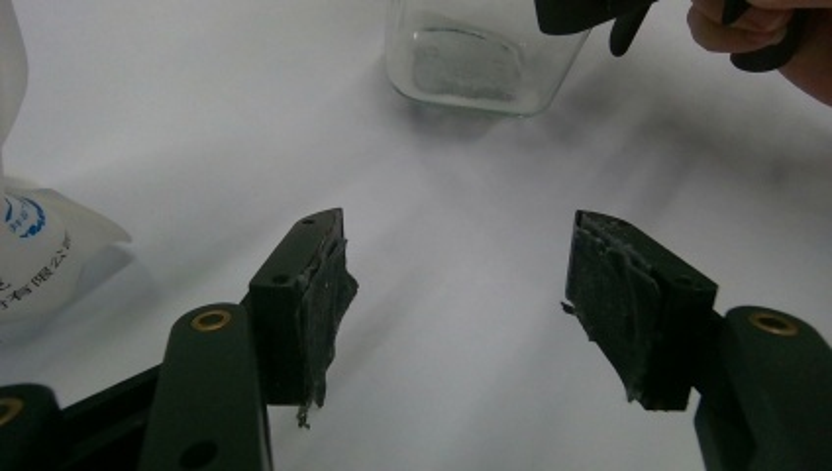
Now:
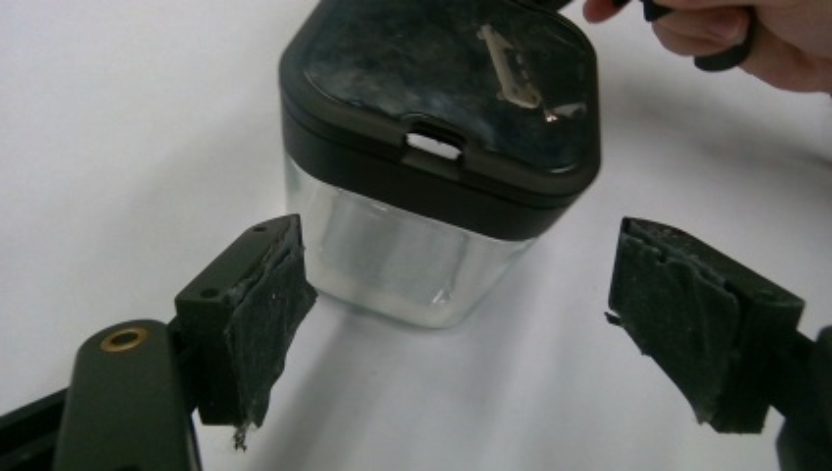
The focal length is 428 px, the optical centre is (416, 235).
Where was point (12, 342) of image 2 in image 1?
[189, 41]
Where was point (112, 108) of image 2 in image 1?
out of view
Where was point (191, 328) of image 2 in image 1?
on the gripper
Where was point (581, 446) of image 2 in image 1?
[558, 219]
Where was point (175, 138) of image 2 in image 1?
out of view
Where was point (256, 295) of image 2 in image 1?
on the gripper
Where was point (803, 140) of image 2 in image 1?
out of view
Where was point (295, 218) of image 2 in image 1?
on the gripper
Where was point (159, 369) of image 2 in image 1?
on the gripper
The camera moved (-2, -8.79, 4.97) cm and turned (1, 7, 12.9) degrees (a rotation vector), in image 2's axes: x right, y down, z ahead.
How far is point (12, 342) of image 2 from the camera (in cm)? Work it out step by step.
In image 1: (189, 41)
Lens distortion: small
Corrected for the turn = (189, 41) rotated by (-1, -7, -12.9) degrees = (78, 100)
Shift in y = 100 − 342 = -242 px
Pixels from centre = 100 − 235 = -135 px
Depth = (focal length × move down − pixels from centre × move ahead) / shift = (428 × (-8.79) − (-135) × 4.97) / (-242) = (-3762.12 − (-670.95)) / (-242) = -3091.17 / (-242) = 12.8 cm
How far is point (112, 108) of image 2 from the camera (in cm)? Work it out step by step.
In image 1: out of view, so can't triangulate
Depth by eye ≈ 17.9 cm
